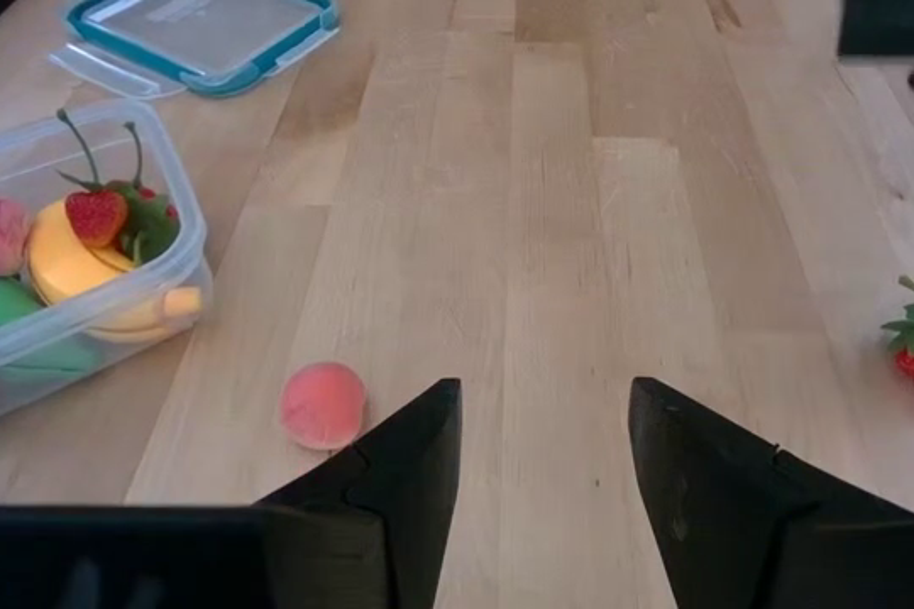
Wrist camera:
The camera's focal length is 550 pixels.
Operator: If someone meant to list the tupperware at [17, 362] and the small pink ball at [322, 400] from left to right but mistakenly went right to left, which would they name first, the small pink ball at [322, 400] or the tupperware at [17, 362]?
Robot: the small pink ball
Operator: Splitting the image down the middle and listing items per half, on which half's list, left or right, does the yellow banana at [71, 268] not appear?
Robot: right
Operator: Working up from the photo's lower edge, would the tupperware at [17, 362] be met sooner than the yellow banana at [71, 268]?
Robot: yes
Operator: Discarding the one that sits lower in the picture, which of the small pink ball at [322, 400] or the yellow banana at [71, 268] is kept?
Robot: the yellow banana
Operator: If a scanner moves across this frame right to left, which of the tupperware at [17, 362] or the small pink ball at [322, 400] gets scanned earlier?
Robot: the small pink ball
